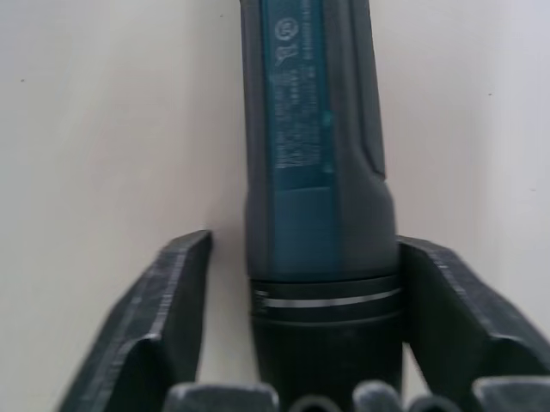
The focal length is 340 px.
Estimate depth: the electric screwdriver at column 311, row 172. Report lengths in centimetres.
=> 7.1 centimetres
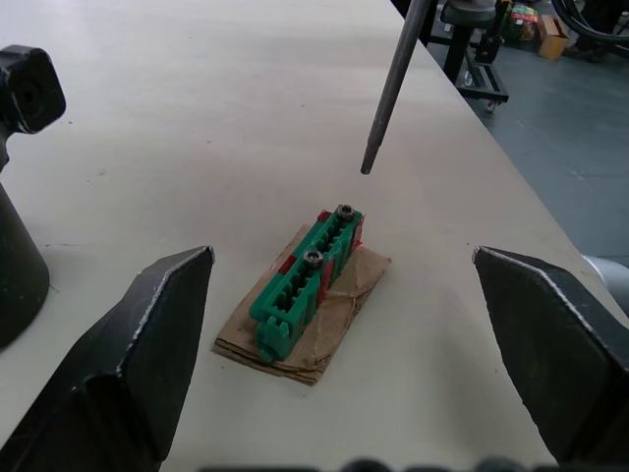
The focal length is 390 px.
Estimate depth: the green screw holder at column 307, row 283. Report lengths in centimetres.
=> 9.5 centimetres
